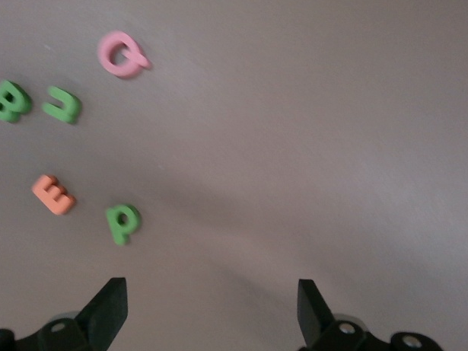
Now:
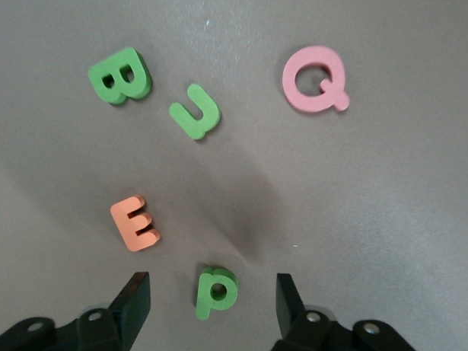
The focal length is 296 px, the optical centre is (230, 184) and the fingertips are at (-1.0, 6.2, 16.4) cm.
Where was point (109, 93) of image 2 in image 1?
[4, 114]
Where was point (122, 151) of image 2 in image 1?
[28, 150]
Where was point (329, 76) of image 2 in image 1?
[127, 48]
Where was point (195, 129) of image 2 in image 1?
[65, 116]
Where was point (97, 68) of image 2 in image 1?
out of view
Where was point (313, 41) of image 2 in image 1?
[108, 30]
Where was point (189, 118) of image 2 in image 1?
[58, 110]
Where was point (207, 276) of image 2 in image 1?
[111, 211]
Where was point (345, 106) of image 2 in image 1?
[146, 62]
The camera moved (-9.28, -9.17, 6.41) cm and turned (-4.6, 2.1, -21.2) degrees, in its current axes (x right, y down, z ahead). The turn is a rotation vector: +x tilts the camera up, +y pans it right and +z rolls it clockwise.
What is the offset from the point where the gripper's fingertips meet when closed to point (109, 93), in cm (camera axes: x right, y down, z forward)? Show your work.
In image 1: (4, 114)
Lens distortion: small
Without the rotation = (4, 114) rotated by (4.6, -2.1, 21.2) degrees = (27, 2)
Shift in y = 2 − 93 = -91 px
Pixels from centre = 2 − 184 = -182 px
Depth = (focal length × move down − pixels from centre × move ahead) ÷ shift = (296 × (-9.17) − (-182) × 6.41) ÷ (-91) = (-2714.32 − (-1166.62)) ÷ (-91) = -1547.7 ÷ (-91) = 17.0 cm
Right of the camera = (x − centre x) × depth ÷ focal length = (109 − 230) × 17.0 ÷ 296 = -6.9 cm
Down from the camera = (y − centre y) × depth ÷ focal length = (93 − 184) × 17.0 ÷ 296 = -5.2 cm
From the fingertips = (right, down, depth) − fingertips = (-6.9, -5.2, 17.0) − (-1.0, 6.2, 16.4) = (-5.9, -11.4, 0.6) cm
Would closing now pinch that exact spot? no
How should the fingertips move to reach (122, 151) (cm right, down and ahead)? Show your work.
In image 1: (28, 150)
Lens distortion: small
Without the rotation = (28, 150) rotated by (4.6, -2.1, 21.2) degrees = (39, 48)
Shift in y = 48 − 151 = -103 px
Pixels from centre = 48 − 184 = -136 px
Depth = (focal length × move down − pixels from centre × move ahead) ÷ shift = (296 × (-9.17) − (-136) × 6.41) ÷ (-103) = (-2714.32 − (-871.76)) ÷ (-103) = -1842.56 ÷ (-103) = 17.9 cm
Right of the camera = (x − centre x) × depth ÷ focal length = (122 − 230) × 17.9 ÷ 296 = -6.5 cm
Down from the camera = (y − centre y) × depth ÷ focal length = (151 − 184) × 17.9 ÷ 296 = -2.0 cm
From the fingertips = (right, down, depth) − fingertips = (-6.5, -2.0, 17.9) − (-1.0, 6.2, 16.4) = (-5.5, -8.2, 1.5) cm
Would closing now pinch that exact spot? no
